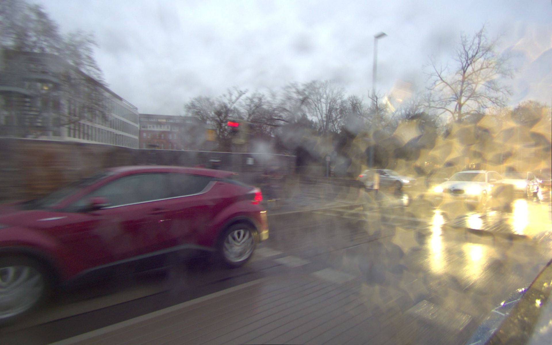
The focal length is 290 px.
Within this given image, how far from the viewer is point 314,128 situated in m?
52.9

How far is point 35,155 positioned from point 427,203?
1446 centimetres

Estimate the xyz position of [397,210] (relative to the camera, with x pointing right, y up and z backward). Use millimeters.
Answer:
(4304, -1364, -9822)

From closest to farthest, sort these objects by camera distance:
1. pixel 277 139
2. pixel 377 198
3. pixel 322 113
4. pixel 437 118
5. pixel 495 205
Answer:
1. pixel 495 205
2. pixel 377 198
3. pixel 277 139
4. pixel 437 118
5. pixel 322 113

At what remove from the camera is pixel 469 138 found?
45.4 metres

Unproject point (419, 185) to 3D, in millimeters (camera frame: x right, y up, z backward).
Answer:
(11201, -1155, -21675)

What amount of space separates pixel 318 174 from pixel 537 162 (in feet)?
153

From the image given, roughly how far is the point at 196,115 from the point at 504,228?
48.8m

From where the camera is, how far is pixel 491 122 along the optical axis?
41.6 metres

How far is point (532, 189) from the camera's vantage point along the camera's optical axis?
16557mm

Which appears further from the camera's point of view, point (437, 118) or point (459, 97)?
point (459, 97)

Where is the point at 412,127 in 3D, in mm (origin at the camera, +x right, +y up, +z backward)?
(18870, 5377, -38540)

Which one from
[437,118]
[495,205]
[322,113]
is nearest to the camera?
[495,205]

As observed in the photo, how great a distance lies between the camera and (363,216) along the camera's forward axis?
8.64 m

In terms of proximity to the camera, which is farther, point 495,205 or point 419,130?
point 419,130

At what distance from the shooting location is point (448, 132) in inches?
1687

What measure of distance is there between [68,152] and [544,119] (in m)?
59.8

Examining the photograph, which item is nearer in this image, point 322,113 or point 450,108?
point 450,108

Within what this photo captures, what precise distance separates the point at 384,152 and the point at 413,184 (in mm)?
23262

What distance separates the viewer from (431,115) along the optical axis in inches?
1529

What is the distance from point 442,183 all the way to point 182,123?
230 ft

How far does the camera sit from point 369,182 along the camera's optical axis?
16.1 m

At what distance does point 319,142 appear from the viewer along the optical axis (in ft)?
177
